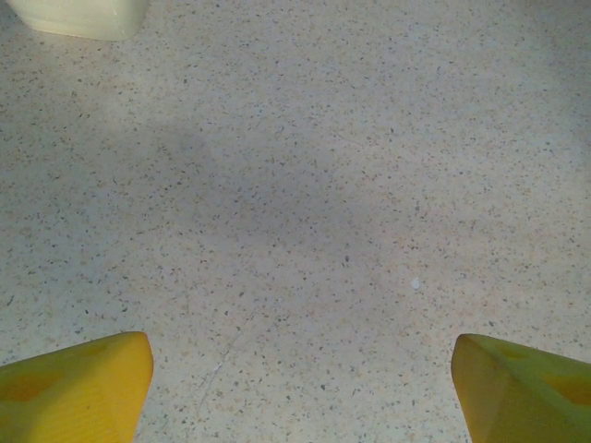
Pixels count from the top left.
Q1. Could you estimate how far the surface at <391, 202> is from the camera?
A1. 33.4 cm

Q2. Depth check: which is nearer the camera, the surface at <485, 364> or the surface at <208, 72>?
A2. the surface at <485, 364>

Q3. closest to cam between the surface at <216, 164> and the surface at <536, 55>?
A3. the surface at <216, 164>

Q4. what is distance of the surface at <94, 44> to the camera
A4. 35.6 cm

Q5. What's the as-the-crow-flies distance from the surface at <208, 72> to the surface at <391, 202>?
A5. 22.2 cm

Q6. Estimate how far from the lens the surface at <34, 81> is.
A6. 33.6 cm

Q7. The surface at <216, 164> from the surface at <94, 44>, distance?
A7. 18.2 cm

